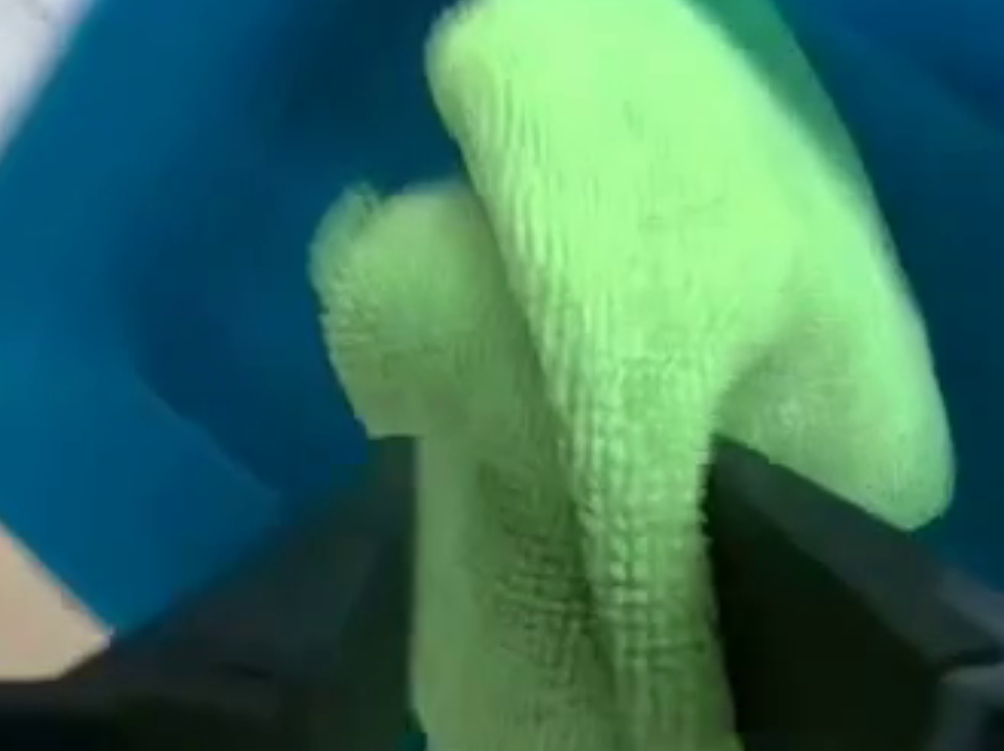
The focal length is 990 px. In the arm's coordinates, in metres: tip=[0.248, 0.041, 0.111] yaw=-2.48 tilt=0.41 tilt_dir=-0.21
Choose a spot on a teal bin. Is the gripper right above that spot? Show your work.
Teal bin: at (86, 279)
Going straight down, the gripper lands at: (561, 476)
Error right in the image ≈ -0.131 m
Error up in the image ≈ 0.019 m
Image right, in the arm's axes = (cos(yaw), sin(yaw)) = (cos(-2.48), sin(-2.48)) = (-0.789, -0.614)
Image up, in the arm's axes = (-sin(yaw), cos(yaw)) = (0.614, -0.789)
Move = error right * image right + error up * image up = -0.131 * (-0.789, -0.614) + 0.019 * (0.614, -0.789) = (0.115, 0.065) m
Target = tip + move = (0.248, 0.041) + (0.115, 0.065) = (0.363, 0.106) m
Length of the move = sqrt(0.115^2 + 0.065^2) = 0.132 m
Lined up (within 0.02 m)? 0.132 >= 0.02, so no
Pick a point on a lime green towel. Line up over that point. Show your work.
Lime green towel: at (636, 279)
Going straight down, the gripper lands at: (561, 476)
Error right in the image ≈ 0.009 m
Error up in the image ≈ 0.021 m
Image right, in the arm's axes = (cos(yaw), sin(yaw)) = (cos(-2.48), sin(-2.48)) = (-0.789, -0.614)
Image up, in the arm's axes = (-sin(yaw), cos(yaw)) = (0.614, -0.789)
Move = error right * image right + error up * image up = 0.009 * (-0.789, -0.614) + 0.021 * (0.614, -0.789) = (0.006, -0.022) m
Target = tip + move = (0.248, 0.041) + (0.006, -0.022) = (0.254, 0.019) m
Length of the move = sqrt(0.006^2 + (-0.022)^2) = 0.023 m
Lined up before moving (within 0.02 m)? 0.023 >= 0.02, so no
